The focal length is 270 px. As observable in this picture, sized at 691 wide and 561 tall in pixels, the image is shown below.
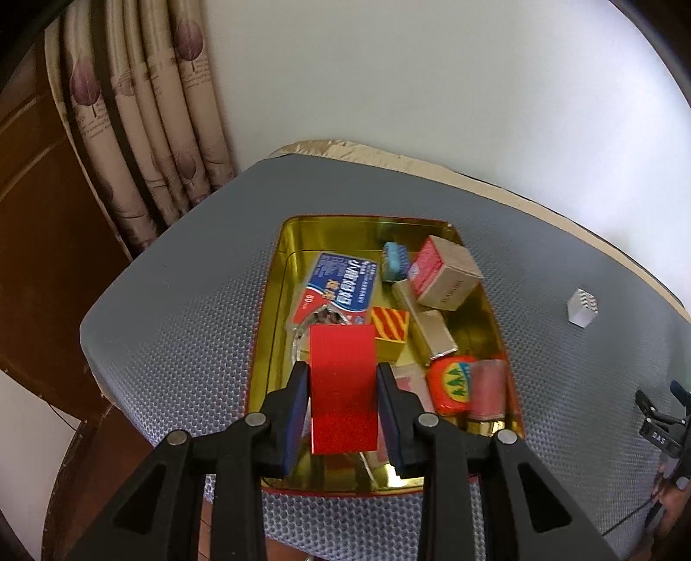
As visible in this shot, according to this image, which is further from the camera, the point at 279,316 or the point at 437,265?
the point at 279,316

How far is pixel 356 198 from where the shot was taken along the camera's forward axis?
0.378 meters

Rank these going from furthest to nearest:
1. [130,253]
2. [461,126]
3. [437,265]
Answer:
[130,253] > [461,126] > [437,265]

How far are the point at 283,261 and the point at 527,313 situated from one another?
0.263 metres

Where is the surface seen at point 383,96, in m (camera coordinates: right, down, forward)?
(0.082, -0.391, 0.399)

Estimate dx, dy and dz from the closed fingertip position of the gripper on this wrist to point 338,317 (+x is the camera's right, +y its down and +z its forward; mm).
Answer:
(-1, -21, 50)

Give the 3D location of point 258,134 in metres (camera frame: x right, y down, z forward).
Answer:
(-0.219, -0.433, 0.583)

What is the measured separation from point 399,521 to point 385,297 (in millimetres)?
195

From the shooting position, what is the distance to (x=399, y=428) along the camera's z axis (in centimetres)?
7.5

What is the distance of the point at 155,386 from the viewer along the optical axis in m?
0.197

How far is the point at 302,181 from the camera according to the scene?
41.8 cm

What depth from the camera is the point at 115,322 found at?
0.240m

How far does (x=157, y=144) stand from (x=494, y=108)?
28.98 inches

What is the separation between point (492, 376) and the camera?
0.512ft

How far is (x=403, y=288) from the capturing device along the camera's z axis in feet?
0.760

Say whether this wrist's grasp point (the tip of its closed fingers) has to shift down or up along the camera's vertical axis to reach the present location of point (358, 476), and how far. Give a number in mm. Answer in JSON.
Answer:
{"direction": "down", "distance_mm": 90}

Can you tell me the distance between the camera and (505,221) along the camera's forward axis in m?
0.344

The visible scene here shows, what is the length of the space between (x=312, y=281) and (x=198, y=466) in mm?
170

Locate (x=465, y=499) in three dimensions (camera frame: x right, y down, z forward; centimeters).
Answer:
(2.9, 4.7, 4.3)

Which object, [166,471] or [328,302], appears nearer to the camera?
[166,471]

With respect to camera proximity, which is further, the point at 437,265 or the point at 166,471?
the point at 437,265

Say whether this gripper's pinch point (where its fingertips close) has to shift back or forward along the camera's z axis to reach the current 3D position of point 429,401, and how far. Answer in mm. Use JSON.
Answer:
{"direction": "forward", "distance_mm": 39}

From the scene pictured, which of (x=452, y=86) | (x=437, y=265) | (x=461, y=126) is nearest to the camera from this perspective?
(x=437, y=265)

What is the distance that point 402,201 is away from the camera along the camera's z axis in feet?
1.223

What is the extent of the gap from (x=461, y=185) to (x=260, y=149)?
526 mm

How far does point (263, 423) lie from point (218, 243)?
30.2 cm

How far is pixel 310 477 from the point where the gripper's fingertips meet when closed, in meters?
0.097
